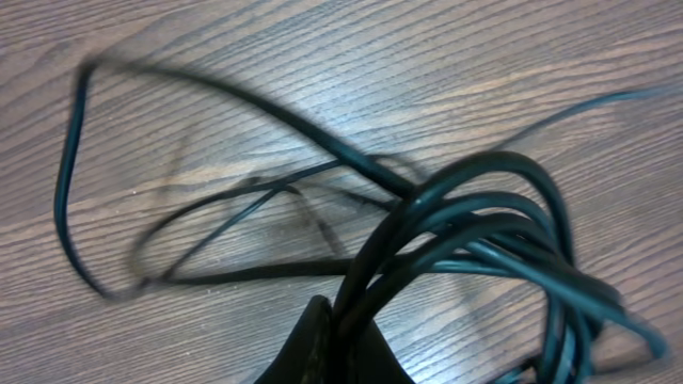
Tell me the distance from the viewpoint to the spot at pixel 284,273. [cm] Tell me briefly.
The spot at pixel 284,273 appears at a camera distance of 27.2 cm.

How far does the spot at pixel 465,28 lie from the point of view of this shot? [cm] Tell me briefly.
The depth of the spot at pixel 465,28 is 28.0 cm.

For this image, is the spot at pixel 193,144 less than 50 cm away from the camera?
Yes

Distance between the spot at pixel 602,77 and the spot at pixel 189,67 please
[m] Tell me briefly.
Going straight from the spot at pixel 602,77 to the spot at pixel 189,67 covers 0.337 m.

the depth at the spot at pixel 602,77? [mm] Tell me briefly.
The spot at pixel 602,77 sits 289 mm from the camera.

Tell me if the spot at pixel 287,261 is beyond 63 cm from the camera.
No

